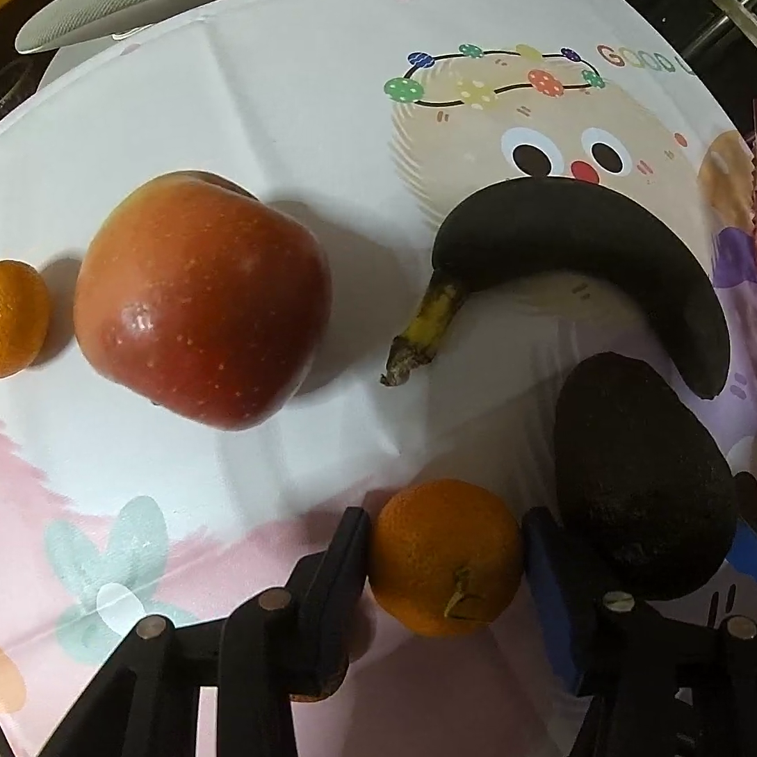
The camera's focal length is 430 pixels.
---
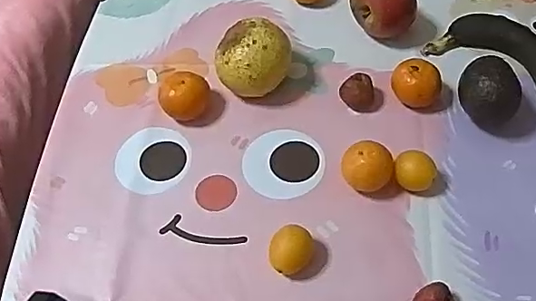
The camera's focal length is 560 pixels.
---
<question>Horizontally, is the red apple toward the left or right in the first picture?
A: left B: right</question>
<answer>A</answer>
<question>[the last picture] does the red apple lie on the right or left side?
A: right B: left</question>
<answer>A</answer>
